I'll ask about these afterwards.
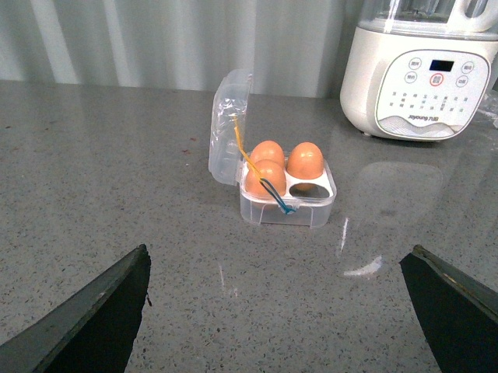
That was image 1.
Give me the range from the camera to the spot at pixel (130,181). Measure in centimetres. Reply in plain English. Seen from the camera, the spot at pixel (130,181) lies at a depth of 38.5 cm.
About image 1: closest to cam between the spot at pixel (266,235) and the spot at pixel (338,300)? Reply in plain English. Of the spot at pixel (266,235) and the spot at pixel (338,300), the lower depth value goes to the spot at pixel (338,300).
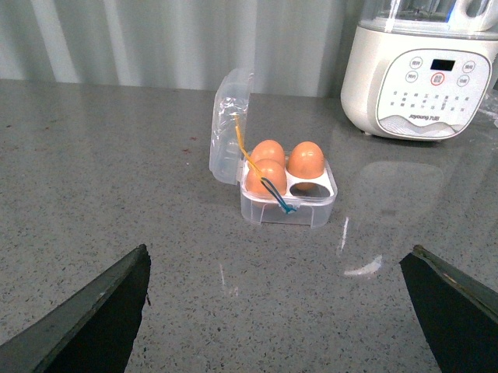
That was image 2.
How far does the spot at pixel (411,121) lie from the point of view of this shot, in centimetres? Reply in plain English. In this image, the depth of the spot at pixel (411,121) is roughly 48.1 cm.
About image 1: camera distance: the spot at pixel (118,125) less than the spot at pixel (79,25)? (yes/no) yes
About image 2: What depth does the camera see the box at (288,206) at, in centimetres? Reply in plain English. The distance from the camera to the box at (288,206) is 30.3 cm.
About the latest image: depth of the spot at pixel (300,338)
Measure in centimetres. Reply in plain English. From where the picture was taken, the spot at pixel (300,338) is about 21.9 cm away.
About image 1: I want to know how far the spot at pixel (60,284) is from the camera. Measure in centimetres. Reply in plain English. The estimated depth of the spot at pixel (60,284) from the camera is 24.8 cm.
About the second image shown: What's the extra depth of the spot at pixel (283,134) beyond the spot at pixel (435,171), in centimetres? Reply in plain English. The spot at pixel (283,134) is farther from the camera than the spot at pixel (435,171) by 9.2 cm.
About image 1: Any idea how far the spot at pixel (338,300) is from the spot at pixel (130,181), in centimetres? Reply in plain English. The distance separating the spot at pixel (338,300) and the spot at pixel (130,181) is roughly 27.7 cm.
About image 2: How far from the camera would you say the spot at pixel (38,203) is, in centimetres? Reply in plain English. The spot at pixel (38,203) appears at a camera distance of 33.6 cm.
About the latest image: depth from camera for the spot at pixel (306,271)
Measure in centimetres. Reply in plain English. Relative to the camera, the spot at pixel (306,271) sits at a depth of 27.2 cm.
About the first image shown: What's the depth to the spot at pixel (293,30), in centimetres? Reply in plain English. The depth of the spot at pixel (293,30) is 67.6 cm.
